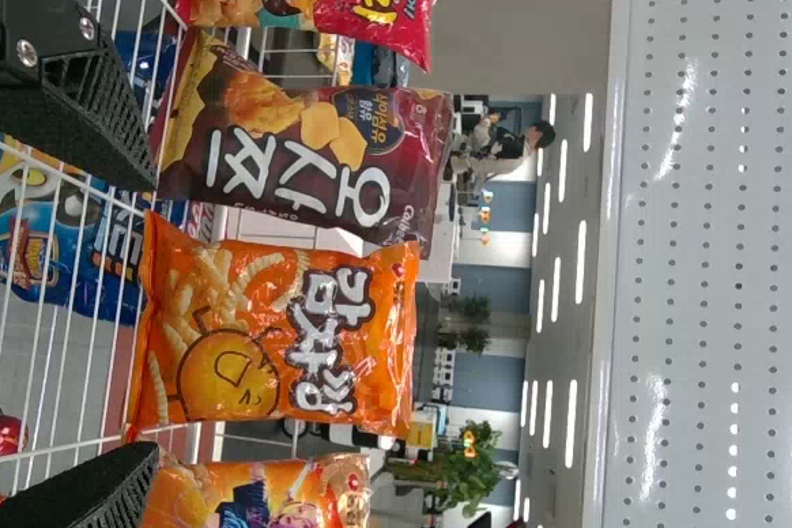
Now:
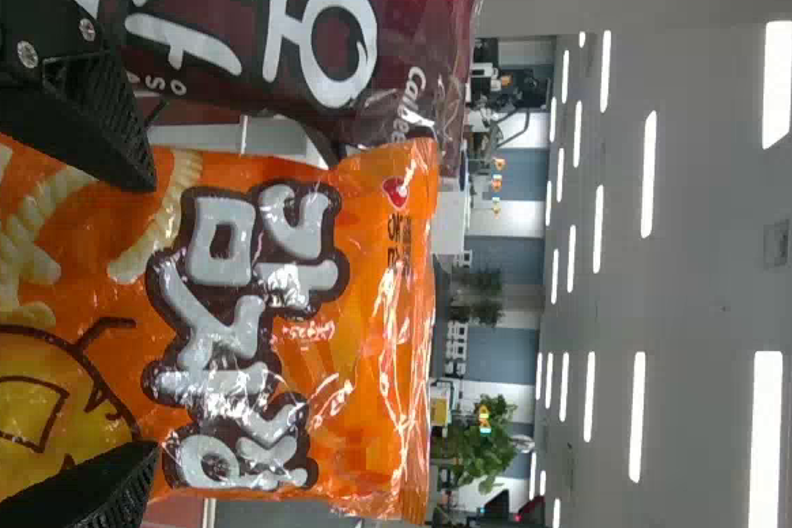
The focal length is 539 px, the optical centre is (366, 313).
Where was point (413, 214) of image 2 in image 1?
[405, 280]
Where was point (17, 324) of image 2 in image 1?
[233, 329]
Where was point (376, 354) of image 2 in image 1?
[386, 348]
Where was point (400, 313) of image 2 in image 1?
[398, 329]
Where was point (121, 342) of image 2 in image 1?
[275, 338]
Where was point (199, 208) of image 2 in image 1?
[310, 279]
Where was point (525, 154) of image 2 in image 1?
[514, 187]
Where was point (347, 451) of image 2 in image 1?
[371, 395]
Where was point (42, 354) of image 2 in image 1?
[242, 342]
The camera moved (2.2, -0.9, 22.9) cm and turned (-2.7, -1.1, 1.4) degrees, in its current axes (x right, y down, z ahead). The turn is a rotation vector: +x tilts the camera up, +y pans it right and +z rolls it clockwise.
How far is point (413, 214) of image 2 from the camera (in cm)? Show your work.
Match in image 1: (405, 280)
Lens distortion: small
Without the rotation = (405, 280) rotated by (2.7, 1.1, -1.4) degrees = (414, 253)
Shift in y = 253 - 214 = 39 px
Pixels from centre = 253 - 313 = -60 px
Depth = (focal length * move down - pixels from centre * move ahead) / shift = (539 * (-0.9) - (-60) * 22.9) / 39 = (-485.1 - (-1374)) / 39 = 888.9 / 39 = 22.8 cm
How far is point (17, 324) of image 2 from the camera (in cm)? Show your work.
Match in image 1: (233, 329)
Lens distortion: small
Without the rotation = (233, 329) rotated by (2.7, 1.1, -1.4) degrees = (244, 307)
Shift in x = 244 - 17 = 227 px
Pixels from centre = 244 - 366 = -122 px
Depth = (focal length * move right - pixels from centre * move ahead) / shift = (539 * 2.2 - (-122) * 22.9) / 227 = (1185.8 - (-2793.8)) / 227 = 3979.6 / 227 = 17.5 cm
